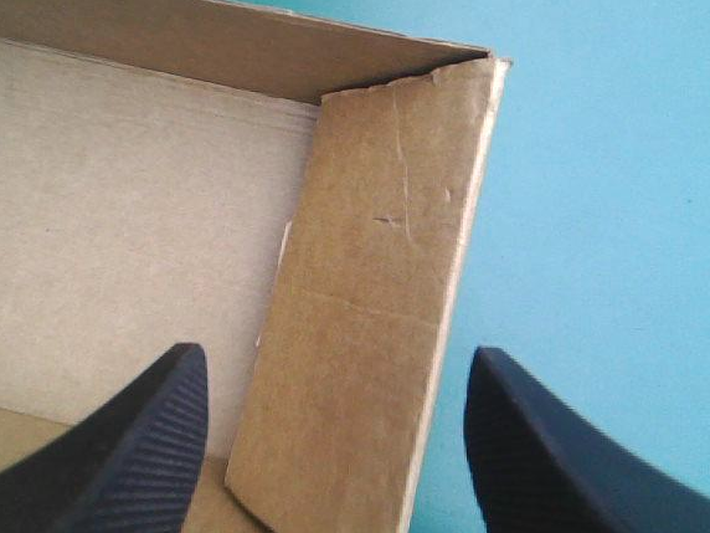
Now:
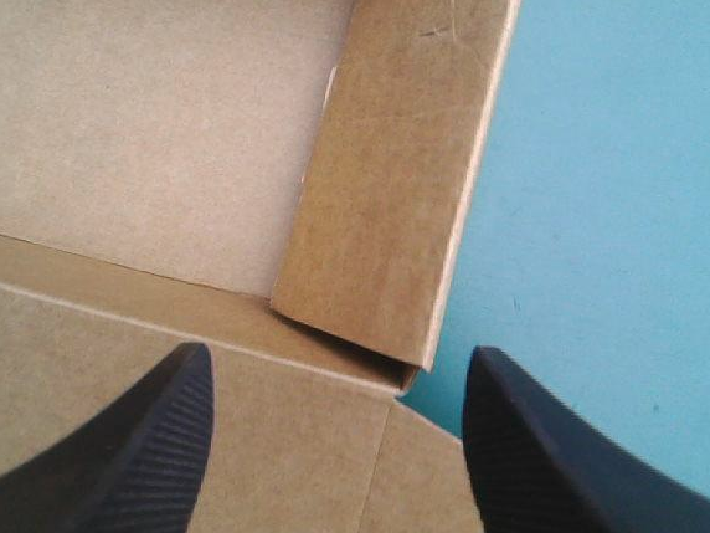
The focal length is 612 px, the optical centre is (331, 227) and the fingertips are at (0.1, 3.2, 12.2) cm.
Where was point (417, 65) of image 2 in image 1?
[372, 252]
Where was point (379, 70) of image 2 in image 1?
[333, 242]
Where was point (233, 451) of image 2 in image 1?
out of view
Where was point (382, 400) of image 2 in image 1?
out of view
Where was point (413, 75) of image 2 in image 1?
[368, 262]
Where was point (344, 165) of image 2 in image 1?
[300, 342]
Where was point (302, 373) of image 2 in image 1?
out of view
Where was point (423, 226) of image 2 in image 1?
[382, 448]
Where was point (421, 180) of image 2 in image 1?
[378, 392]
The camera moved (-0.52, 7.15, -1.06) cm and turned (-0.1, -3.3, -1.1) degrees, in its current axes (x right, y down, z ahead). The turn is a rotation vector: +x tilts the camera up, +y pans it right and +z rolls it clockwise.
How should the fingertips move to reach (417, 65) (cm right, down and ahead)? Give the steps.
Same point in image 1: (372, 252)
Lens distortion: small
Without the rotation = (372, 252) rotated by (0.1, 3.3, 1.1) degrees = (407, 252)
Disparity in y = 252 - 65 = 187 px
Pixels from centre = 252 - 227 = 25 px
Depth = (focal length × move down - pixels from centre × move ahead) / disparity = (612 × 7.15 - 25 × (-1.06)) / 187 = (4375.8 - (-26.5)) / 187 = 4402.3 / 187 = 23.5 cm
Right of the camera = (x - centre x) × depth / focal length = (417 - 331) × 23.5 / 612 = 3.3 cm
Down from the camera = (y - centre y) × depth / focal length = (65 - 227) × 23.5 / 612 = -6.2 cm
Offset = (right, down, depth) - fingertips = (3.3, -6.2, 23.5) - (0.1, 3.2, 12.2) = (3.2, -9.4, 11.3) cm
Would the fingertips close on that exact spot? no
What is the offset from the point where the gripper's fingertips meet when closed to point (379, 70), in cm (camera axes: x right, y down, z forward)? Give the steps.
Same point in image 1: (333, 242)
Lens distortion: small
Without the rotation = (333, 242) rotated by (0.1, 3.3, 1.1) degrees = (368, 241)
Disparity in y = 241 - 70 = 171 px
Pixels from centre = 241 - 227 = 14 px
Depth = (focal length × move down - pixels from centre × move ahead) / disparity = (612 × 7.15 - 14 × (-1.06)) / 171 = (4375.8 - (-14.84)) / 171 = 4390.64 / 171 = 25.7 cm
Right of the camera = (x - centre x) × depth / focal length = (379 - 331) × 25.7 / 612 = 2.0 cm
Down from the camera = (y - centre y) × depth / focal length = (70 - 227) × 25.7 / 612 = -6.6 cm
Offset = (right, down, depth) - fingertips = (2.0, -6.6, 25.7) - (0.1, 3.2, 12.2) = (1.9, -9.8, 13.5) cm
Would the fingertips close on that exact spot? no
